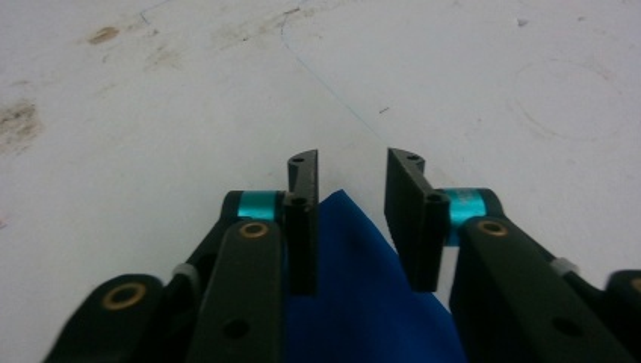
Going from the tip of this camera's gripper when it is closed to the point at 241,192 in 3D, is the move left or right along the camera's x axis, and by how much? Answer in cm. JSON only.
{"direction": "left", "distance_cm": 2.9}

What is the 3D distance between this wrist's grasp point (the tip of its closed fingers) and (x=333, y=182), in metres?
0.025

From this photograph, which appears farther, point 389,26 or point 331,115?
point 389,26

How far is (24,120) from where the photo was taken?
0.157 m

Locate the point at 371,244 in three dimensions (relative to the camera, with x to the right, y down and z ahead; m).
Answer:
(0.018, 0.022, 0.116)

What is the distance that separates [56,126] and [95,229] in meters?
0.063

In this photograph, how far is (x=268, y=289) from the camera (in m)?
0.055

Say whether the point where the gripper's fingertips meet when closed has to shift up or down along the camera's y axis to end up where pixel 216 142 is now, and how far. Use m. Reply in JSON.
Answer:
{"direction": "up", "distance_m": 0.024}

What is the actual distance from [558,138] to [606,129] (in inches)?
0.91

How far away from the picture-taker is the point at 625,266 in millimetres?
117

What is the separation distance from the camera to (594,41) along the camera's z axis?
17.3 cm

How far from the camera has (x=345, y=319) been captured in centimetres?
11.1

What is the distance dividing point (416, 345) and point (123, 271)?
10.6 centimetres

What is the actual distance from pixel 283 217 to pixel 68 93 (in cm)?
15.6

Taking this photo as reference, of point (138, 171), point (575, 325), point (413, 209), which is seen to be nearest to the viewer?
point (575, 325)

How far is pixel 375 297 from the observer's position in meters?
0.109

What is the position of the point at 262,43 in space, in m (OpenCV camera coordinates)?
(-0.031, -0.075, 0.179)

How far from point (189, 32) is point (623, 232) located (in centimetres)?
22.3

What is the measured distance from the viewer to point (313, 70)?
0.168 meters

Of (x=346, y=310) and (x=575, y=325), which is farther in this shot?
(x=346, y=310)

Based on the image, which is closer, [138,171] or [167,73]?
[138,171]

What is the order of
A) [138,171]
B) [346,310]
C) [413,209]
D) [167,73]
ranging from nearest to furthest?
1. [413,209]
2. [346,310]
3. [138,171]
4. [167,73]

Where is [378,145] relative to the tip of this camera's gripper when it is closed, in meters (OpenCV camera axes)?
(0.017, -0.022, 0.032)

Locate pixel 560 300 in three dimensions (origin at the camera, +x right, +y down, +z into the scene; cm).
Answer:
(3.9, 1.9, 5.3)

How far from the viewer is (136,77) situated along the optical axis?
16.9 centimetres

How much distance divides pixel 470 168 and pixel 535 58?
81 mm

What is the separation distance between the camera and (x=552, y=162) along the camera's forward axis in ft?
0.453
